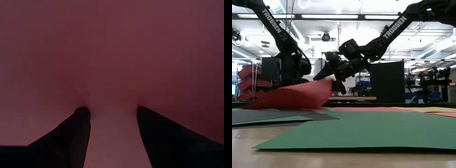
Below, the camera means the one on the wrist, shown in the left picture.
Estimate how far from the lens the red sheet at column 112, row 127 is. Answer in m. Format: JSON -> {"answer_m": 0.116}
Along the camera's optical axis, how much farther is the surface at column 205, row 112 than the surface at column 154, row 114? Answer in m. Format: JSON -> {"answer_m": 0.031}
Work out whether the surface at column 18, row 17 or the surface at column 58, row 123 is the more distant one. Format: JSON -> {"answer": "surface at column 58, row 123"}
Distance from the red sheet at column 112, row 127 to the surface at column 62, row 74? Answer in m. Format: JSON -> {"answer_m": 0.053}
